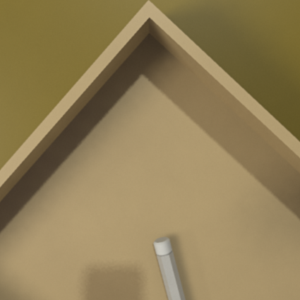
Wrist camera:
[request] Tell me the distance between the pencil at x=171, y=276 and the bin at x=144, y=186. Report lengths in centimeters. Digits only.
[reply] 5.7
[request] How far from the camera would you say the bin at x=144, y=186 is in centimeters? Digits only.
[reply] 24.9
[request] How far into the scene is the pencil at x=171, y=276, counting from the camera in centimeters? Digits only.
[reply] 24.7
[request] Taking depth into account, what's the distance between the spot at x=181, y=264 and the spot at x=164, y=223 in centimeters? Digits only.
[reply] 2.8
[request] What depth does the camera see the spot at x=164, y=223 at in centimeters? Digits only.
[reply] 25.3
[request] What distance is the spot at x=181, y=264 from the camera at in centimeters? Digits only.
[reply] 25.6
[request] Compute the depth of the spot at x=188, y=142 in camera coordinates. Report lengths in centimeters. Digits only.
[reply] 24.5
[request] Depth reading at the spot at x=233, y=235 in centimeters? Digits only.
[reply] 25.4
